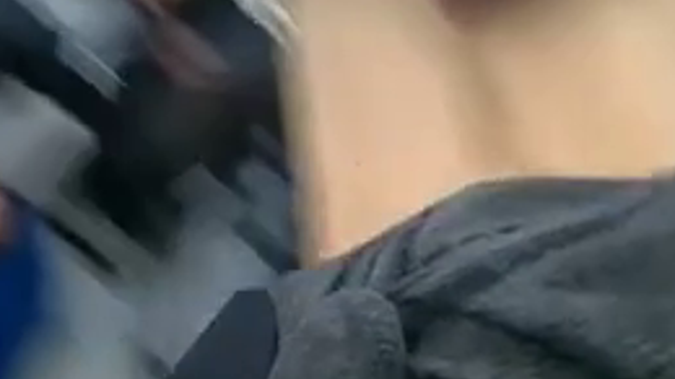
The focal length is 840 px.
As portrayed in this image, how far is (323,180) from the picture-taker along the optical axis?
455 mm

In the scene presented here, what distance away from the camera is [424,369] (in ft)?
0.289

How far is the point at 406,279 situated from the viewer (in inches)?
4.01

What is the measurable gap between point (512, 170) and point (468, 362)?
10.82 inches

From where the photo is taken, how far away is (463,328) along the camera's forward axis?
9.5 centimetres

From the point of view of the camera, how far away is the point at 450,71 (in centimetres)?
40.9

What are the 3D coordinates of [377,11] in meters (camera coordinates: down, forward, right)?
(-0.099, 0.474, 0.021)

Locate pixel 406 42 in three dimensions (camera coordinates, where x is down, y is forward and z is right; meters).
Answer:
(-0.076, 0.443, 0.034)

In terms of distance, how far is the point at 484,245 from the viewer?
10.4 centimetres

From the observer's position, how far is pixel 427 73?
421mm

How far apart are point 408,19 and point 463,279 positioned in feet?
1.191

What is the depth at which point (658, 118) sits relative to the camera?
1.039ft

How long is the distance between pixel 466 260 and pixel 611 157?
24.0cm

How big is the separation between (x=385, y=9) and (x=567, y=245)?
0.381 m

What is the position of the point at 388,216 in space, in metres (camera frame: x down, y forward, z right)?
(0.013, 0.404, 0.022)

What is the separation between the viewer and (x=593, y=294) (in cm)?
9.6
